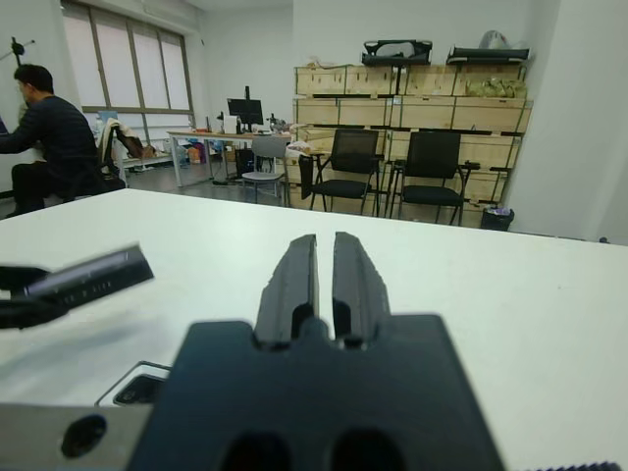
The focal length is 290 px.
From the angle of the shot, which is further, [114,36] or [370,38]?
[114,36]

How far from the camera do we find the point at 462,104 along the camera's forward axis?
8.755 ft

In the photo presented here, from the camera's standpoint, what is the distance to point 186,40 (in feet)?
15.836

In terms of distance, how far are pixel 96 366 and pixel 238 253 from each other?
275mm

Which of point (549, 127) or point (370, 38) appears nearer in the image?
point (549, 127)

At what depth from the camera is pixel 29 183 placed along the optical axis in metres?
1.773

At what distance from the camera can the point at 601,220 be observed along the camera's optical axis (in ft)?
7.327

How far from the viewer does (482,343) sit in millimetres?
323

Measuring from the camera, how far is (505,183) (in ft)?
8.962

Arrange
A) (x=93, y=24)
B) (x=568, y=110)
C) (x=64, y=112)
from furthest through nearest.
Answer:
(x=93, y=24)
(x=568, y=110)
(x=64, y=112)

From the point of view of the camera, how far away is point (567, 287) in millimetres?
444

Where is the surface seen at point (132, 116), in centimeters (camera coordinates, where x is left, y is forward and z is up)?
(291.2, 440.9, 206.9)

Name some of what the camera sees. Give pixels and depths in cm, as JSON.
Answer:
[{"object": "person", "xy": [44, 132], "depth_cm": 173.0}]

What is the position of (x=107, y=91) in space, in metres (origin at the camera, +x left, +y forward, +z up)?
(3.006, 3.982, 2.225)

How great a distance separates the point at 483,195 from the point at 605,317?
109.66 inches

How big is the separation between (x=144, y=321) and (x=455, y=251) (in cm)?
51.6

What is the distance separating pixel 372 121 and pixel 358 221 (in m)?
2.618

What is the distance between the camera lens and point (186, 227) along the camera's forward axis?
2.061 feet
